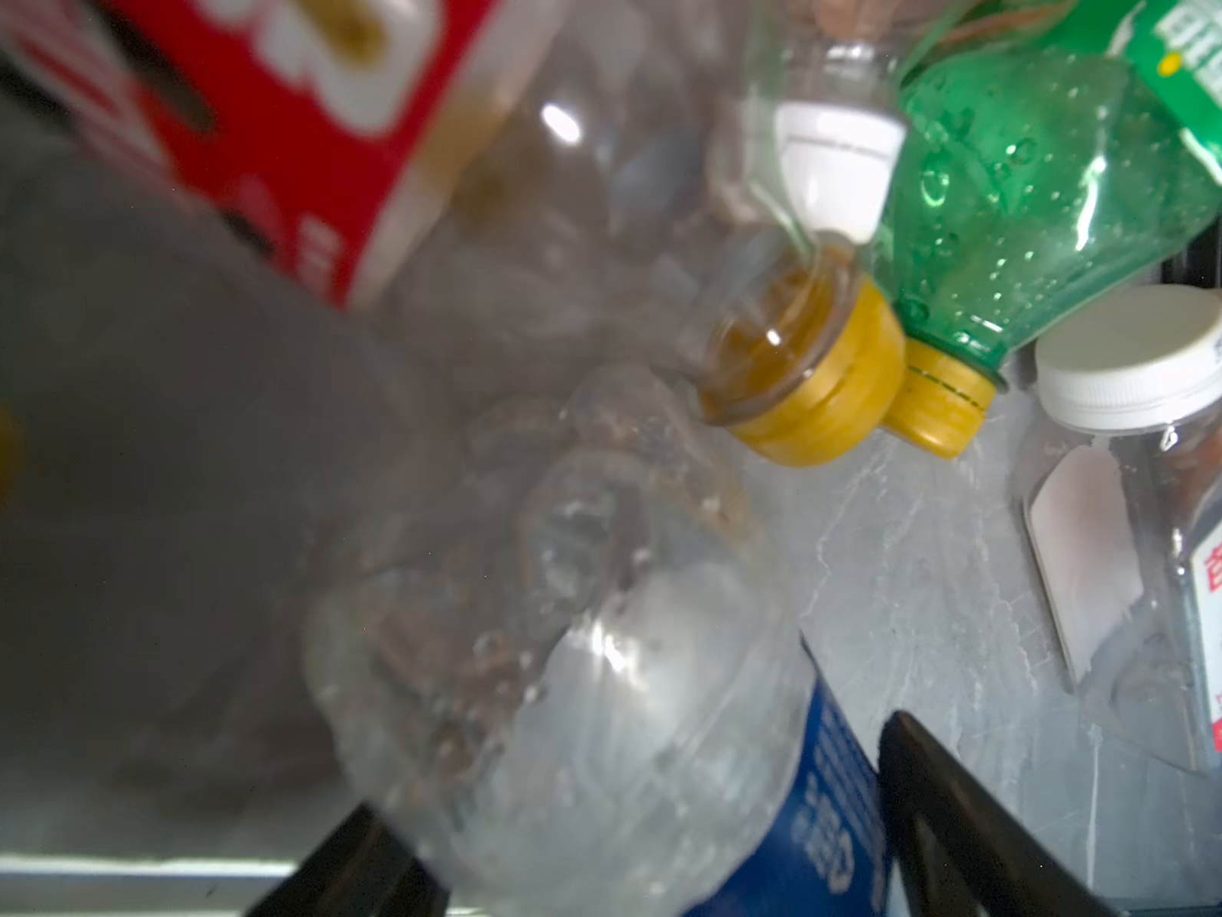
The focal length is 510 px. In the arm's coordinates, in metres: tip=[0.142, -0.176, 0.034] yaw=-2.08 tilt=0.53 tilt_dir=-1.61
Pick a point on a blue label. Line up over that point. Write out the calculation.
Blue label: at (817, 867)
Where the gripper would land: (623, 667)
Gap right in the image: about 0.007 m
Gap up in the image: about 0.002 m
Image right, in the arm's axes = (cos(yaw), sin(yaw)) = (cos(-2.08), sin(-2.08)) = (-0.487, -0.873)
Image up, in the arm's axes = (-sin(yaw), cos(yaw)) = (0.873, -0.487)
Move = gap right * image right + gap up * image up = 0.007 * (-0.487, -0.873) + 0.002 * (0.873, -0.487) = (-0.002, -0.007) m
Goal = tip + move = (0.142, -0.176) + (-0.002, -0.007) = (0.140, -0.183) m
Length of the move = sqrt((-0.002)^2 + (-0.007)^2) = 0.007 m
Lined up before moving (within 0.02 m)? 0.007 < 0.02, so yes
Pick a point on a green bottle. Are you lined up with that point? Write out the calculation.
Green bottle: at (1092, 135)
Where the gripper would land: (623, 667)
Gap right in the image: about 0.069 m
Gap up in the image: about 0.099 m
Image right, in the arm's axes = (cos(yaw), sin(yaw)) = (cos(-2.08), sin(-2.08)) = (-0.487, -0.873)
Image up, in the arm's axes = (-sin(yaw), cos(yaw)) = (0.873, -0.487)
Move = gap right * image right + gap up * image up = 0.069 * (-0.487, -0.873) + 0.099 * (0.873, -0.487) = (0.053, -0.108) m
Goal = tip + move = (0.142, -0.176) + (0.053, -0.108) = (0.195, -0.284) m
Length of the move = sqrt(0.053^2 + (-0.108)^2) = 0.120 m
Lined up (within 0.02 m)? 0.120 >= 0.02, so no
